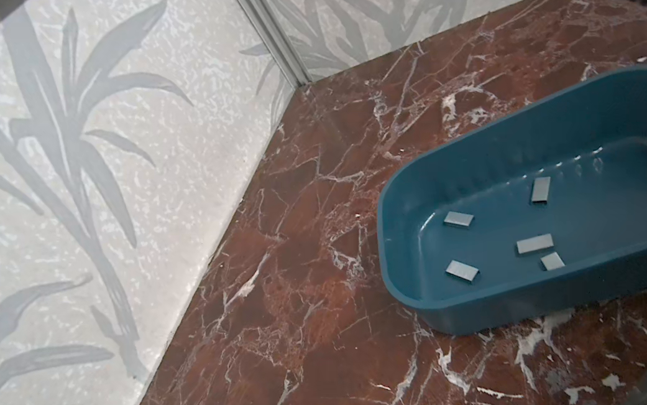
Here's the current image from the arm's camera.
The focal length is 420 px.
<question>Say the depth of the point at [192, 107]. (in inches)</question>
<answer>The camera is 27.4 in from the point at [192, 107].</answer>
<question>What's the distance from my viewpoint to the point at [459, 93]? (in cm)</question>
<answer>Its depth is about 55.7 cm.</answer>
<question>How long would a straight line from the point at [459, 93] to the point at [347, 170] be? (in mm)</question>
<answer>Roughly 169 mm in a straight line.</answer>
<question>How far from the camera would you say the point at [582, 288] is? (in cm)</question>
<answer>Approximately 27.7 cm.</answer>
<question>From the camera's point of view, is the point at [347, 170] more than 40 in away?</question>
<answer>No.</answer>
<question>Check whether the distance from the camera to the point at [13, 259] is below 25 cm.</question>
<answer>No.</answer>
